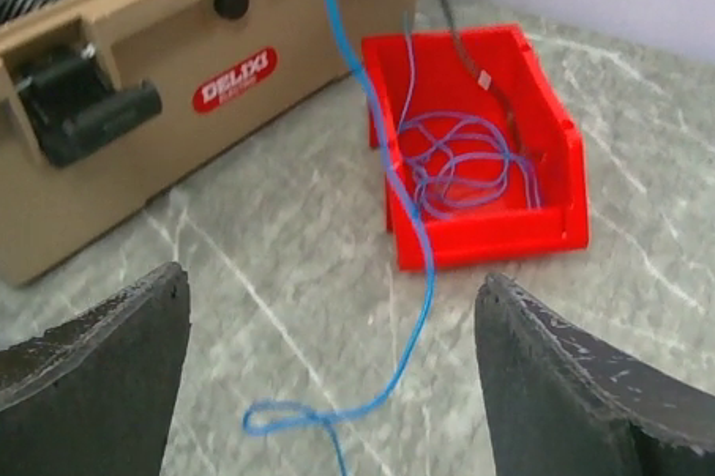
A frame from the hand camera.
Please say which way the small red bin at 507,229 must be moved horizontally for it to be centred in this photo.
Left
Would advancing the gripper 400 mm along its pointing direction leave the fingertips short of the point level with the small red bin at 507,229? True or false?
False
